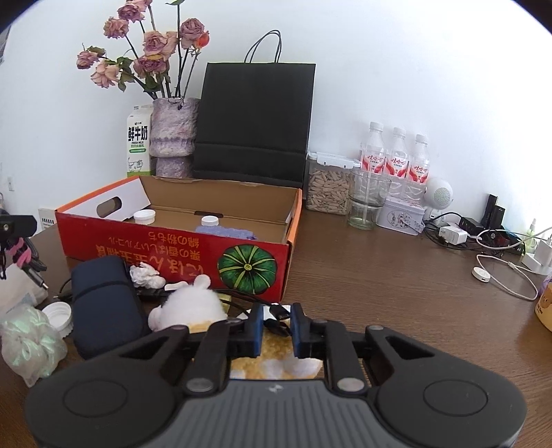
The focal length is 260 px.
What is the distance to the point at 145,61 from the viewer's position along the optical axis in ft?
1.186

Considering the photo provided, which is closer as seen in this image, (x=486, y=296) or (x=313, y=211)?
(x=486, y=296)

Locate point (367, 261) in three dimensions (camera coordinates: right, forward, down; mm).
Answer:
(136, 367, 18)

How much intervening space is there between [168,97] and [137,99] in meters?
0.231

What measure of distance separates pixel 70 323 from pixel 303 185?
1.562ft

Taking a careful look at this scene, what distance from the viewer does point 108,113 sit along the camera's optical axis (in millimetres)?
612

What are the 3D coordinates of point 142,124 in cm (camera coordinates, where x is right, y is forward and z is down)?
(-33.9, 52.7, -31.5)

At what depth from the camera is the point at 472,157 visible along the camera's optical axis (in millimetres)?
512

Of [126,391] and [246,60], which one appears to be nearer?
[126,391]

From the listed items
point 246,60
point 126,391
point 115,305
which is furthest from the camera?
point 246,60

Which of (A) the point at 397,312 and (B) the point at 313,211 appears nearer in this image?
(A) the point at 397,312

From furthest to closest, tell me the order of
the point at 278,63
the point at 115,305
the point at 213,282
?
the point at 278,63 > the point at 213,282 > the point at 115,305

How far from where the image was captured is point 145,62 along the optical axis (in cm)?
36.3

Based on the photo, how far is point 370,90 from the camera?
50.2cm

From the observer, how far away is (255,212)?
44.7 centimetres

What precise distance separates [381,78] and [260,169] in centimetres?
38.1

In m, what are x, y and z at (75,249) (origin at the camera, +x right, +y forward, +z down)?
(-0.270, 0.267, 0.001)

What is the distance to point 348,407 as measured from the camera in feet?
0.155

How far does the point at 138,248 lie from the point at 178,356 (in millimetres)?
213

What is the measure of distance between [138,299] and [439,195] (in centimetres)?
62.8

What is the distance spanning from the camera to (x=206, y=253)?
0.238 metres

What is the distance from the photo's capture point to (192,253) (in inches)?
9.47

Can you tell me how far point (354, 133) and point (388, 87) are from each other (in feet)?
0.512
